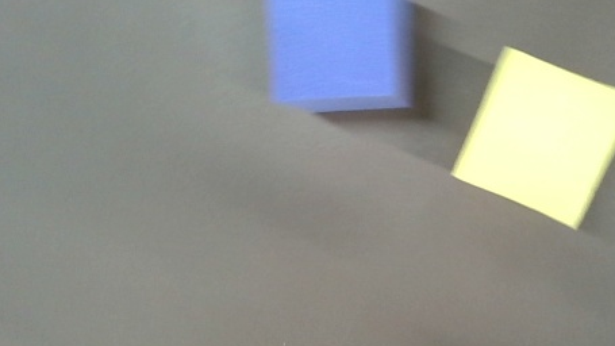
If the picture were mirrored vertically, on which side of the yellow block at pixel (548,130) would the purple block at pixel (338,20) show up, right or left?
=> Left
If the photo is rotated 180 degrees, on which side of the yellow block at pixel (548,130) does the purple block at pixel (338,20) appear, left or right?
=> Right
